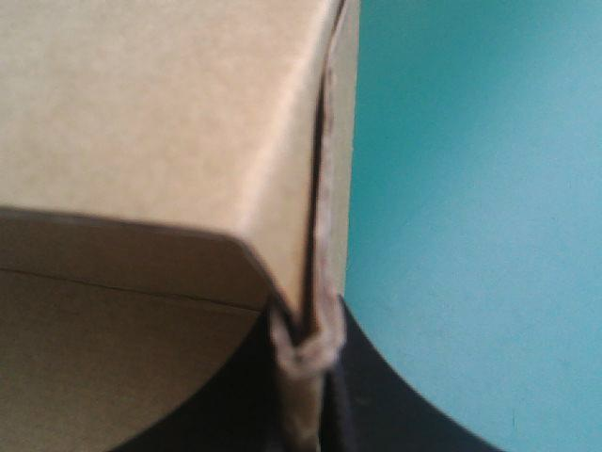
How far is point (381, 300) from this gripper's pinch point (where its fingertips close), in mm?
133

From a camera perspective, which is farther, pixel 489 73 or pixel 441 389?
pixel 489 73

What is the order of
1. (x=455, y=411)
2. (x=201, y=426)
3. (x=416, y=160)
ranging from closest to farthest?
1. (x=201, y=426)
2. (x=455, y=411)
3. (x=416, y=160)

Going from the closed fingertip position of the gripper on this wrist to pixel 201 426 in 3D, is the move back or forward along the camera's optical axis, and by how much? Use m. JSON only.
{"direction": "back", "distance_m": 0.058}

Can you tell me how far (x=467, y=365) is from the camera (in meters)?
0.23

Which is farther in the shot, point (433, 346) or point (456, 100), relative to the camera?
point (456, 100)

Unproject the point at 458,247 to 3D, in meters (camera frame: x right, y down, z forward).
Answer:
(0.087, 0.024, 0.257)

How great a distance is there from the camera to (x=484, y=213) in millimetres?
266

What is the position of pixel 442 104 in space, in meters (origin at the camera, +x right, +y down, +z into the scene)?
(0.094, -0.066, 0.309)

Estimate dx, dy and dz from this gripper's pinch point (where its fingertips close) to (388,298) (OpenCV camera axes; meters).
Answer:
(0.045, 0.018, 0.125)

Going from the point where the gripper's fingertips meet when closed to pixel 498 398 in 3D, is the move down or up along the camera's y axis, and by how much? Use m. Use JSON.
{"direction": "down", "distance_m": 0.059}

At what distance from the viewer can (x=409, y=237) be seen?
0.26 meters

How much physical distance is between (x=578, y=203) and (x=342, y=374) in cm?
23.6

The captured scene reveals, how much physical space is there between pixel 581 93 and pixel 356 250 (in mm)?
182

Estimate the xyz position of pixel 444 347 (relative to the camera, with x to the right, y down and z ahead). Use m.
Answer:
(0.072, 0.071, 0.232)

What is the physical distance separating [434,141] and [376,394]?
24.1cm

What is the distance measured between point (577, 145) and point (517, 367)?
14.2 cm

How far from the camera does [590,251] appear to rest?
9.80 inches

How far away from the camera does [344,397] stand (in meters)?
0.07

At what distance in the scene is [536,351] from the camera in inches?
8.94

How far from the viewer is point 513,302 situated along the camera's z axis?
0.24 metres

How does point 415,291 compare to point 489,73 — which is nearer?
point 415,291

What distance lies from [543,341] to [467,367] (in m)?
0.04

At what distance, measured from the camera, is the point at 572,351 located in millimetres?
225

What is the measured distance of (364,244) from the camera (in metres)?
0.26

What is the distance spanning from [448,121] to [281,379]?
0.26 m

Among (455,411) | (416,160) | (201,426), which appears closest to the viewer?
(201,426)
